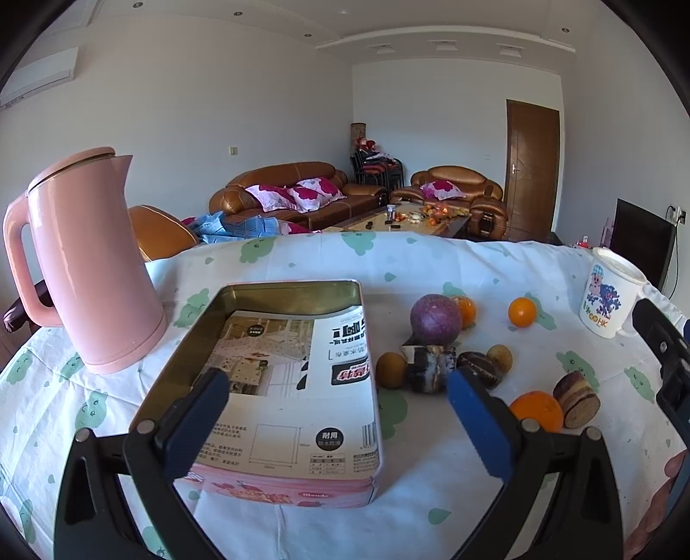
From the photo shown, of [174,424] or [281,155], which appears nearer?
[174,424]

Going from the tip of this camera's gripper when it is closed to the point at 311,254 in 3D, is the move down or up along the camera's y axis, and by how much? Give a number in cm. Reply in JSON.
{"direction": "up", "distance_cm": 8.5}

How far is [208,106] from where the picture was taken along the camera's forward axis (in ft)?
6.29

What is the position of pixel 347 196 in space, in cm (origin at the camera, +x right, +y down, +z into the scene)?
(13.2, -126.3, 321.9)

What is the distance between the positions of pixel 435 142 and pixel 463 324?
4275 mm

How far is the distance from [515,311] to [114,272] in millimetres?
438

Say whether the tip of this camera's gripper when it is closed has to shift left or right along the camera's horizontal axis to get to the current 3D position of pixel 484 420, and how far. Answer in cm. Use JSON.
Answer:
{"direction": "right", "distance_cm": 4.8}

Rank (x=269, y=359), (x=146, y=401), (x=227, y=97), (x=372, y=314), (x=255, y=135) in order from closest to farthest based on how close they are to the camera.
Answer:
1. (x=146, y=401)
2. (x=269, y=359)
3. (x=372, y=314)
4. (x=227, y=97)
5. (x=255, y=135)

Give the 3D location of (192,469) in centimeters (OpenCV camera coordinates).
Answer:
(-7.8, 9.4, 10.3)

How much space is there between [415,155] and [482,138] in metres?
1.16

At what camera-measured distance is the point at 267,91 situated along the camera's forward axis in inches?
94.95

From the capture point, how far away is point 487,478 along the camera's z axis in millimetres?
121

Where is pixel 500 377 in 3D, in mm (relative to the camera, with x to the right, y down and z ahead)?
(129, 65, 173)

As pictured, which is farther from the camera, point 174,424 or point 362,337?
point 362,337

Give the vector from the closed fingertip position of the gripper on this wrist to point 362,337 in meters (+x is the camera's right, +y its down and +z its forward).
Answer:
(0.024, 0.006, 0.114)

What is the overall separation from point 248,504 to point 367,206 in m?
3.16

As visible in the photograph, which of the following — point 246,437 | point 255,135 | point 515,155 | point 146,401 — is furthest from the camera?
point 515,155

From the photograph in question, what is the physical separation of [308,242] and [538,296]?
32.6 cm

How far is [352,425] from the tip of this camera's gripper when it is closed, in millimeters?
71

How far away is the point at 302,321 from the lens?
0.937 ft

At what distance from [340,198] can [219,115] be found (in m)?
1.72

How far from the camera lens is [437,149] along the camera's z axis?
3.51 meters

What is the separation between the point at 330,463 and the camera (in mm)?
146

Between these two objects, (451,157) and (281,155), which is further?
(451,157)

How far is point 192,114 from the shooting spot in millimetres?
1825

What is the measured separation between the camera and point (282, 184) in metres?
2.67

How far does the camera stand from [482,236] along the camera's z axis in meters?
2.80
